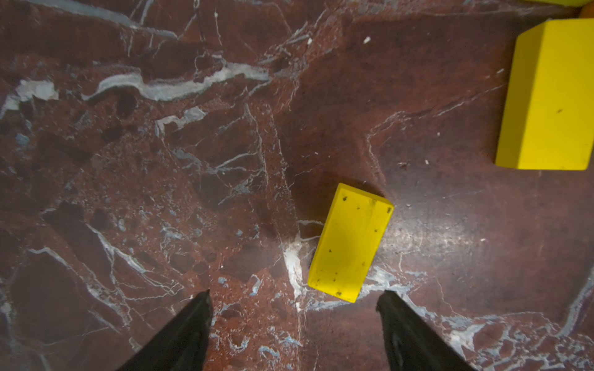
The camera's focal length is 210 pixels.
Operator: How far am I from the yellow block at (x=359, y=214), measured at the fingertips, in inches?
Robot: 2.1 inches
